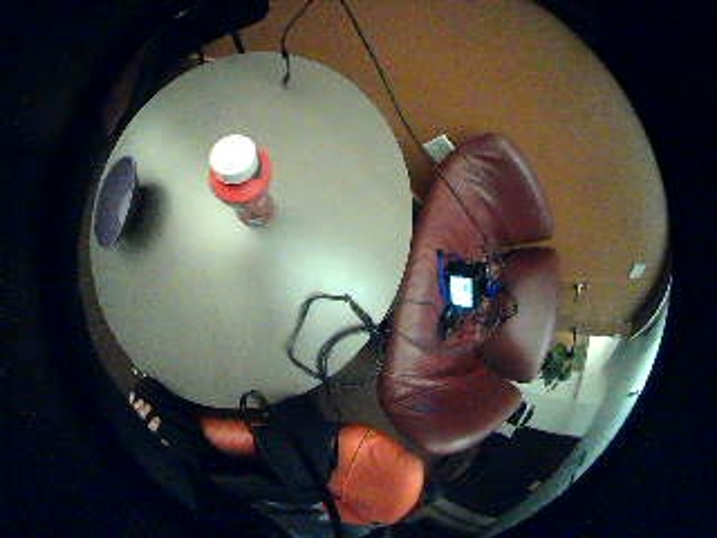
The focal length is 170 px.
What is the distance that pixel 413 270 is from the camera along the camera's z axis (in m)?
0.41

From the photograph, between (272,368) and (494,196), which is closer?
(272,368)

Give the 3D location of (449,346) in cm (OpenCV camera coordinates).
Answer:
(25.2, 25.8, 43.2)

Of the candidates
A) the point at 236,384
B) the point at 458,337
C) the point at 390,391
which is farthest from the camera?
the point at 458,337

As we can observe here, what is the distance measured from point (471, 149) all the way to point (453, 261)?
364 mm

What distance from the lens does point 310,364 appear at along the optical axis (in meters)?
0.30

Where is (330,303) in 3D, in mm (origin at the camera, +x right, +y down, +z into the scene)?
(-66, 88, 324)

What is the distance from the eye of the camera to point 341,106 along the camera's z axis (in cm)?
32.5

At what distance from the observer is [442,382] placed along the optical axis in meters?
0.36

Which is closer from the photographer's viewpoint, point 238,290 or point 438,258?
point 238,290

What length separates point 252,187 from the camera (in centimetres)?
12.9

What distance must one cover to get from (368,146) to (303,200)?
20.9 cm

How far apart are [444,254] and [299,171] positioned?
0.41 metres

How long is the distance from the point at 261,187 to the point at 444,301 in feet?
1.57

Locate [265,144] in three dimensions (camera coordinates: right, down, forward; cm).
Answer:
(-19.3, -22.5, 25.9)

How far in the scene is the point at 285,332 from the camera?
0.925 ft

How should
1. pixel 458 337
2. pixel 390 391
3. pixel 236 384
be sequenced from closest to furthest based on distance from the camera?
pixel 236 384
pixel 390 391
pixel 458 337

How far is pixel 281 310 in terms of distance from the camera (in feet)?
0.92

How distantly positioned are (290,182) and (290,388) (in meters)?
0.41

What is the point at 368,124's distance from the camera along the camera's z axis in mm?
356

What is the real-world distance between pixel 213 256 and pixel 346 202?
10.59 inches

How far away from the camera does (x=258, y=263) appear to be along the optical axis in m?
0.27

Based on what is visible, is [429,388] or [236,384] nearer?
[236,384]
